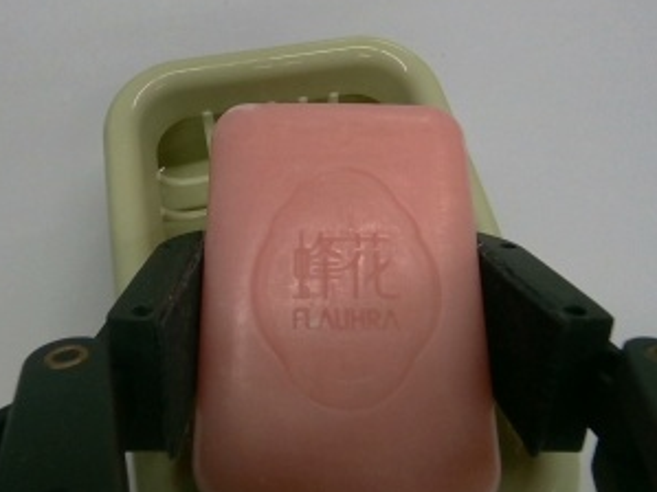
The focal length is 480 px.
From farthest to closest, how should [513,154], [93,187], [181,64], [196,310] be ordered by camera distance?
[513,154]
[93,187]
[181,64]
[196,310]

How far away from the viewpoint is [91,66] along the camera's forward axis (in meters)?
0.148

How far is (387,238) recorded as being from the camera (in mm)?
84

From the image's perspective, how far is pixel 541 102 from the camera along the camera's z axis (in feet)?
0.545

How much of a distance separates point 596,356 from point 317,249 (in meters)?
0.044

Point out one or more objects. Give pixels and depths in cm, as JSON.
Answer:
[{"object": "pale green soap dish", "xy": [148, 108], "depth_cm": 11.2}, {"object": "pink soap bar", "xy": [346, 306], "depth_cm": 8.0}]

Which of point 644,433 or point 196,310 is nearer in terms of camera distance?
point 644,433

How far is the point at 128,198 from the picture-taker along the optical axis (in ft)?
0.336

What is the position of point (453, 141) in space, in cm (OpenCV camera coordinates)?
(2.3, -2.0, 9.2)

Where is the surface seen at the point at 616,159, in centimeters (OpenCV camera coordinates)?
(9.2, -2.8, 16.2)

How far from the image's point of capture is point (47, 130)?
0.457ft

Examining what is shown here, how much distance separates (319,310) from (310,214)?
1.7 centimetres

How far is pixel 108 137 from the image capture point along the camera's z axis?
0.351ft

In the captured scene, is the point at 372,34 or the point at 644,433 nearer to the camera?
the point at 644,433

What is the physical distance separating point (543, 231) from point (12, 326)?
154 millimetres

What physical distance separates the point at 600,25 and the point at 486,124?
0.066 metres

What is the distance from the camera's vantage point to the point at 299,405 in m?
0.076

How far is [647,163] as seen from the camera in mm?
163
